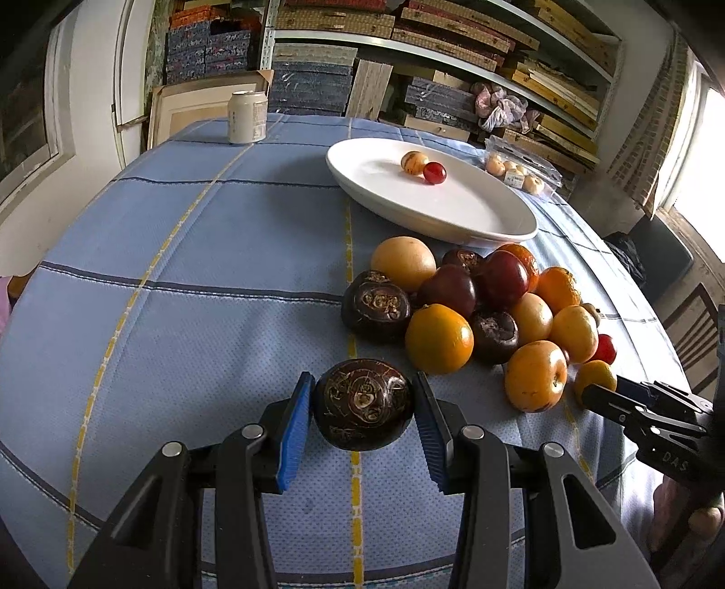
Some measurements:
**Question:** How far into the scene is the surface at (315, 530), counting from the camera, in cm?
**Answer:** About 9.2 cm

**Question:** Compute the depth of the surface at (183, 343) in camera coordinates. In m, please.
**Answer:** About 0.137 m

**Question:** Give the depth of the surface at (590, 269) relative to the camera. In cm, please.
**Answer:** About 30.9 cm

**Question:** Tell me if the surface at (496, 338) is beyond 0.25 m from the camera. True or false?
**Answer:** False

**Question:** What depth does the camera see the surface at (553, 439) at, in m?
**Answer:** About 0.137 m

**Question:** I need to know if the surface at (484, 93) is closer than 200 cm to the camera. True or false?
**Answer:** True

